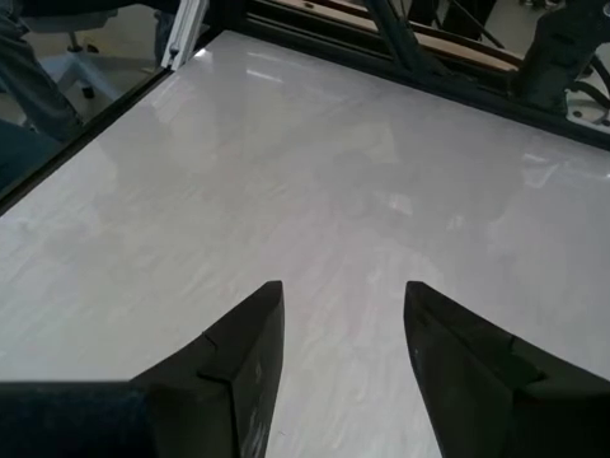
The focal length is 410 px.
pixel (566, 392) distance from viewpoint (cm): 5.5
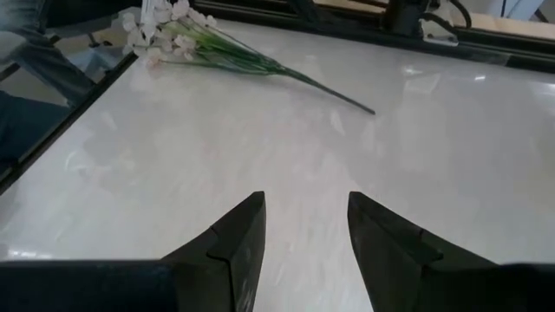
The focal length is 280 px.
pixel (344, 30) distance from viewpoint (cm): 44.5
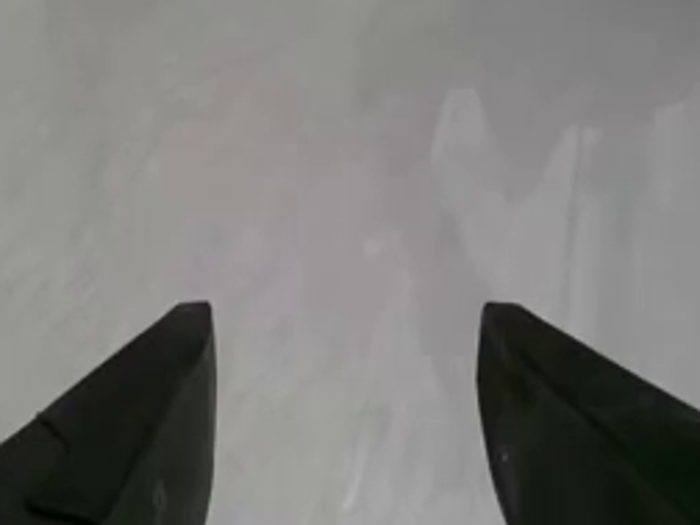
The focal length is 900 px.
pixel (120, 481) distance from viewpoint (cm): 6.6
